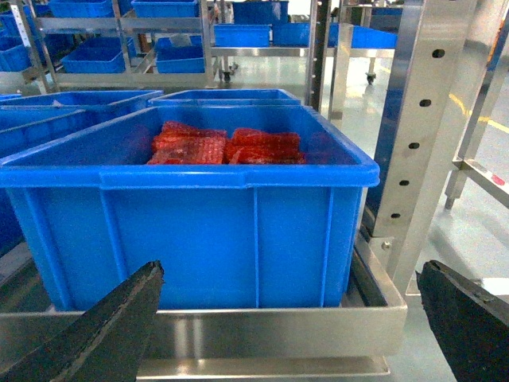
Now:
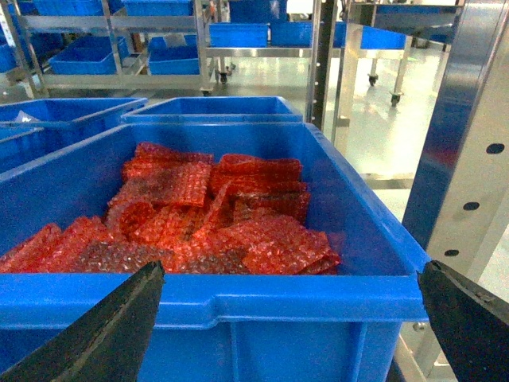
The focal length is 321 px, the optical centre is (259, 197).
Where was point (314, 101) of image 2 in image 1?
[312, 92]
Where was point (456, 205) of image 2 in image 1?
[404, 145]
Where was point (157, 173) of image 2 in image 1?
[182, 144]
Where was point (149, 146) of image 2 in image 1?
[174, 124]
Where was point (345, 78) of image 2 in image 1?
[338, 75]
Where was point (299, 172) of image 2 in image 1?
[298, 143]
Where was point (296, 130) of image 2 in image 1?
[295, 111]
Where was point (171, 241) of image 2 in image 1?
hidden
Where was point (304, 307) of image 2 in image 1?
[296, 178]
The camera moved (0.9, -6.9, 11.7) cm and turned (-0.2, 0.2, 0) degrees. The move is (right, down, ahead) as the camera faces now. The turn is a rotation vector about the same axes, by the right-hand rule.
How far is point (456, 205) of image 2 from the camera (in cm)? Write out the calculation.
Same point in image 1: (404, 145)
Lens distortion: small
Corrected for the turn = (404, 145) rotated by (0.2, -0.2, 0) degrees = (403, 144)
Parallax in y = 144 − 205 = -61 px
Pixels from centre = 144 − 197 = -53 px
Depth = (focal length × move down − pixels from centre × move ahead) ÷ parallax = (321 × (-6.9) − (-53) × 11.7) ÷ (-61) = (-2214.9 − (-620.1)) ÷ (-61) = -1594.8 ÷ (-61) = 26.1 cm
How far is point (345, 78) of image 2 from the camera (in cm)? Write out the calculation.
Same point in image 1: (338, 75)
Lens distortion: small
Corrected for the turn = (338, 75) rotated by (0.2, -0.2, 0) degrees = (337, 74)
Parallax in x = 337 − 345 = -8 px, too small to triangulate
Depth by eye ≈ 80.7 cm
